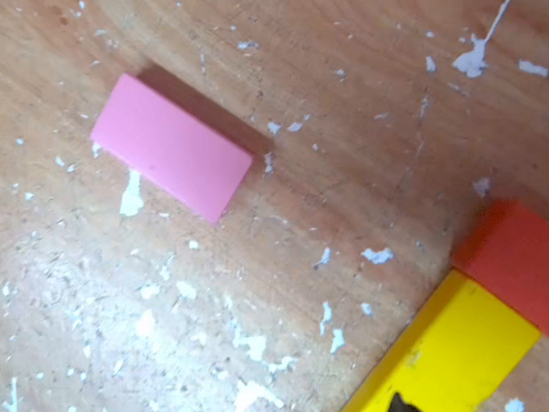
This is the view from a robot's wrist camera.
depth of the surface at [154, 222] It's about 7.2 in away.
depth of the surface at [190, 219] It's about 7.2 in away.
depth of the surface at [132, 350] It's about 7.4 in away.
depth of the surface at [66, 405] It's about 7.4 in away.
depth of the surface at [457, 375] It's about 6.8 in away.
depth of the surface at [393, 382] It's about 6.8 in away.
